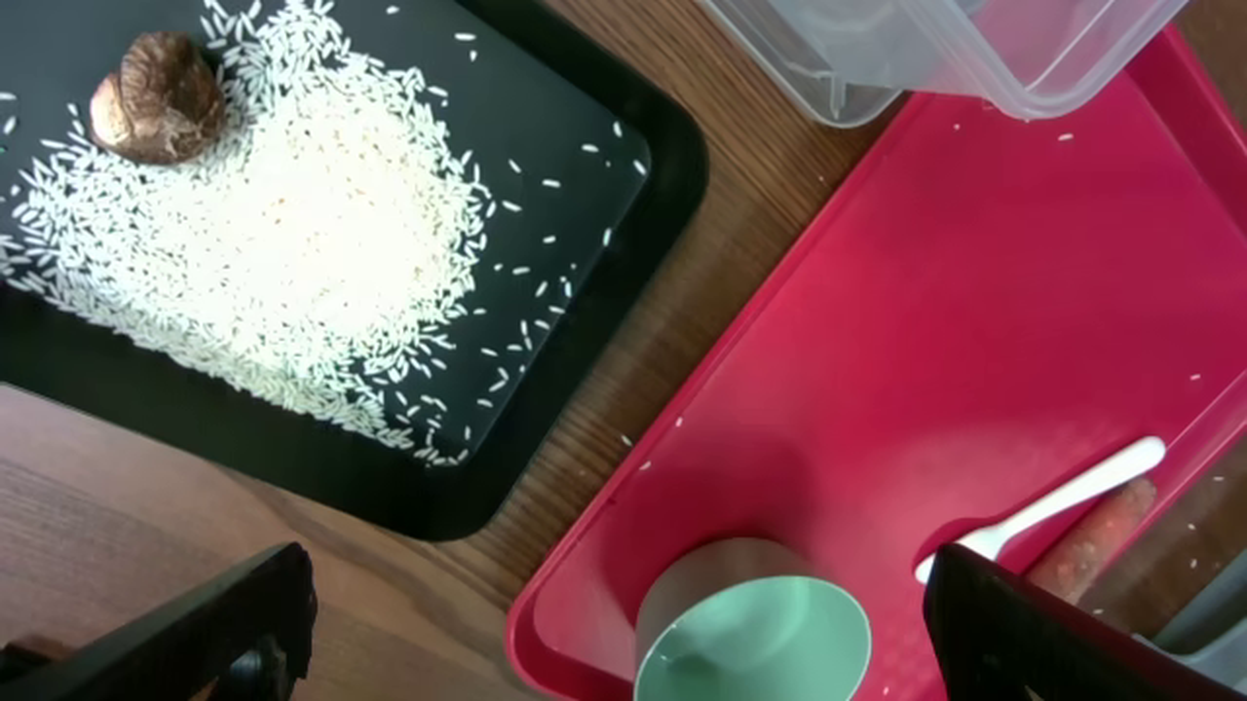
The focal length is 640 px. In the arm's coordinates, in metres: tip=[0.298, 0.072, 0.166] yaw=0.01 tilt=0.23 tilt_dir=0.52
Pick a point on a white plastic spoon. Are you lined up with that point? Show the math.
White plastic spoon: pixel (1140, 456)
Going straight down, the gripper lands at: (538, 291)
Offset right in the picture ≈ 0.336 m
Offset up in the picture ≈ -0.109 m
Picture right, in the arm's axes = (cos(yaw), sin(yaw)) = (cos(0.01), sin(0.01)) = (1.000, 0.010)
Picture up, in the arm's axes = (-sin(yaw), cos(yaw)) = (-0.010, 1.000)
Move = offset right · picture right + offset up · picture up = 0.336 · (1.000, 0.010) + (-0.109) · (-0.010, 1.000) = (0.337, -0.106) m
New position = tip + move = (0.298, 0.072) + (0.337, -0.106) = (0.635, -0.034) m
Distance to move = √(0.337² + (-0.106)²) = 0.353 m
Lined up (within 0.02 m)? 0.353 ≥ 0.02, so no
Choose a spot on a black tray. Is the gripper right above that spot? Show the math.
Black tray: pixel (67, 359)
Going straight down, the gripper lands at: (538, 291)
Offset right in the picture ≈ -0.166 m
Offset up in the picture ≈ -0.013 m
Picture right, in the arm's axes = (cos(yaw), sin(yaw)) = (cos(0.01), sin(0.01)) = (1.000, 0.010)
Picture up, in the arm's axes = (-sin(yaw), cos(yaw)) = (-0.010, 1.000)
Move = offset right · picture right + offset up · picture up = -0.166 · (1.000, 0.010) + (-0.013) · (-0.010, 1.000) = (-0.166, -0.015) m
New position = tip + move = (0.298, 0.072) + (-0.166, -0.015) = (0.132, 0.057) m
Distance to move = √((-0.166)² + (-0.015)²) = 0.167 m
Lined up (within 0.02 m)? 0.167 ≥ 0.02, so no
